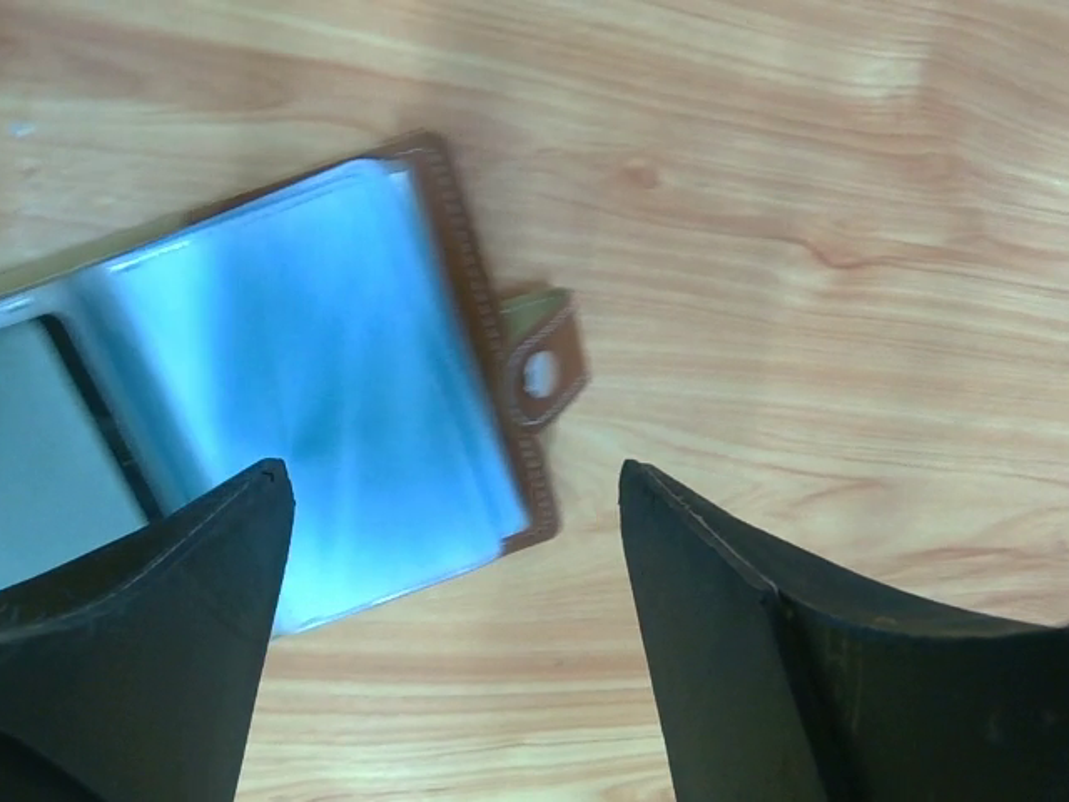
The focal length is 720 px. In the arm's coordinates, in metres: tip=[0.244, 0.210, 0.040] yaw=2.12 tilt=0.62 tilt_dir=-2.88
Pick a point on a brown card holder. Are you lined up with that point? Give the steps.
Brown card holder: pixel (521, 326)
Spot straight below the gripper: (419, 456)
Error right in the picture ≈ 0.027 m
Error up in the picture ≈ 0.027 m
Picture right, in the arm's axes = (cos(yaw), sin(yaw)) = (cos(2.12), sin(2.12)) = (-0.522, 0.853)
Picture up, in the arm's axes = (-sin(yaw), cos(yaw)) = (-0.853, -0.522)
Move = error right × picture right + error up × picture up = 0.027 × (-0.522, 0.853) + 0.027 × (-0.853, -0.522) = (-0.037, 0.009) m
Goal = tip + move = (0.244, 0.210) + (-0.037, 0.009) = (0.207, 0.219) m
Distance to move = √((-0.037)² + 0.009²) = 0.038 m
Lined up (within 0.02 m)? 0.038 ≥ 0.02, so no
